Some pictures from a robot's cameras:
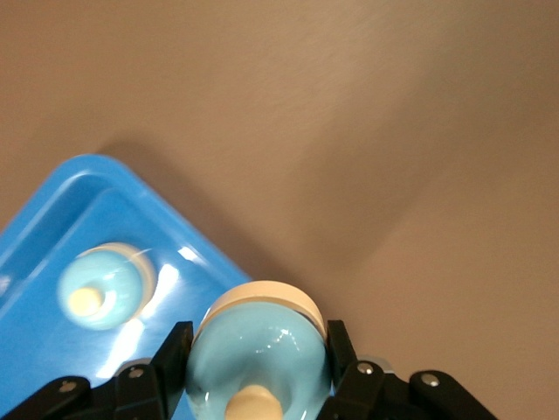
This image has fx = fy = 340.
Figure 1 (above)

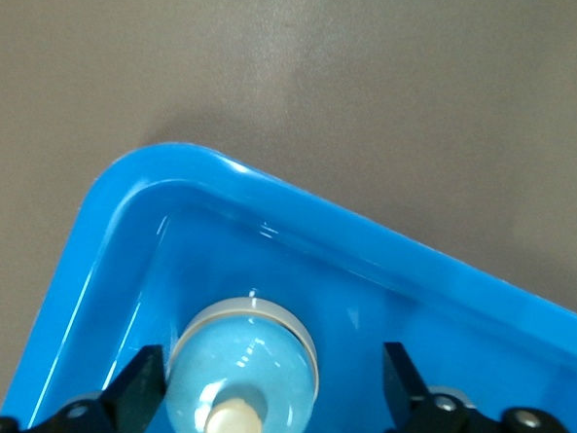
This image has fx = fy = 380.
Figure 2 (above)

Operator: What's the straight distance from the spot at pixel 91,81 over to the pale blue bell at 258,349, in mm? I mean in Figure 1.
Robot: 245 mm
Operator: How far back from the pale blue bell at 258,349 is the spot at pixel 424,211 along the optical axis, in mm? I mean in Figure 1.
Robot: 147 mm
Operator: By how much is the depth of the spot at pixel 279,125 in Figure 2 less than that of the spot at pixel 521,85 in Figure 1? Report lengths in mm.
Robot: 83 mm
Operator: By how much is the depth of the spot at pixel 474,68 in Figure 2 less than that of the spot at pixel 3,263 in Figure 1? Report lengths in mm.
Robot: 75 mm
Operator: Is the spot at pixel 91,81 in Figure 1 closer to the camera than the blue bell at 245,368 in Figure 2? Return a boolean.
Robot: false
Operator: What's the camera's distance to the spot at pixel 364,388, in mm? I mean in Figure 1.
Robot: 101 mm
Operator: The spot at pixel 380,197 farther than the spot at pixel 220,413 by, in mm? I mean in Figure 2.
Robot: 41 mm
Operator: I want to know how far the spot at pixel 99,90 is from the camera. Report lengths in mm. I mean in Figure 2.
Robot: 160 mm
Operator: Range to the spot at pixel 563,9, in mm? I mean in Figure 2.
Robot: 155 mm
